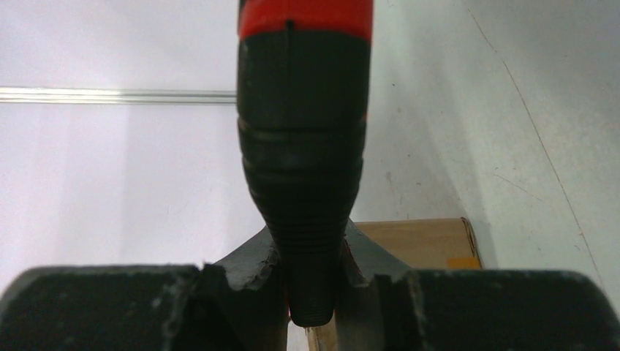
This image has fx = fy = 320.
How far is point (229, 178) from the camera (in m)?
0.858
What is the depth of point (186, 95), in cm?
87.5
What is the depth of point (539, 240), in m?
0.170
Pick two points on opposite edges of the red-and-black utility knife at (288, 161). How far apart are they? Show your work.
True size ≈ 2.5 cm
Opposite edges: (243, 161), (362, 163)
Size in pixels = √((362 − 243)² + (163 − 161)²) = 119 px
